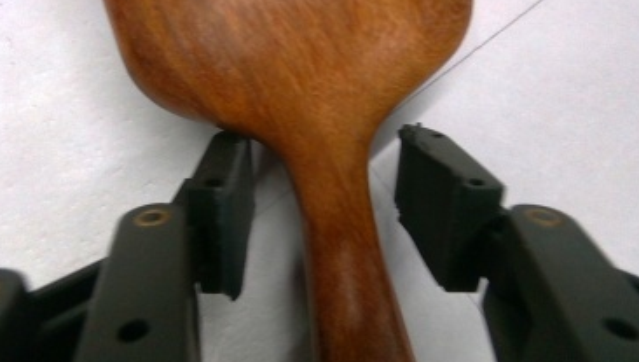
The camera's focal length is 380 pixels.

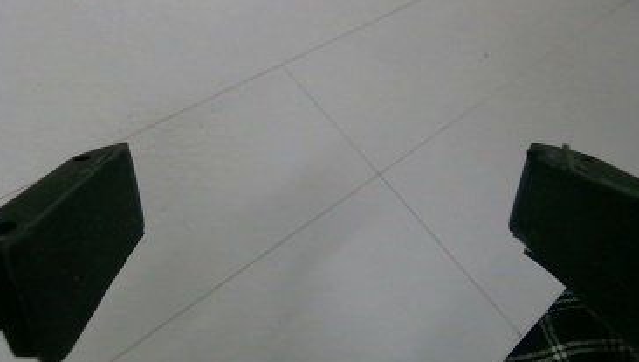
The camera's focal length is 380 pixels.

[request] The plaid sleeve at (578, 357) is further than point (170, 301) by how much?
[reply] Around 0.025 metres.
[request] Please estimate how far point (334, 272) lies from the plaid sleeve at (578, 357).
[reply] Around 0.128 metres.
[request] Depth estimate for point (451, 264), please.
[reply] Around 0.200 metres.
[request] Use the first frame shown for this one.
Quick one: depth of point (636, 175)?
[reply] Around 0.123 metres.
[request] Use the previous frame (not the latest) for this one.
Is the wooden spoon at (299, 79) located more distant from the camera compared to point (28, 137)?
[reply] No.
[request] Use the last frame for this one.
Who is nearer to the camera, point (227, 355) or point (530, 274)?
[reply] Point (227, 355).
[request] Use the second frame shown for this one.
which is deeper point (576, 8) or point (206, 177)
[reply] Point (576, 8).
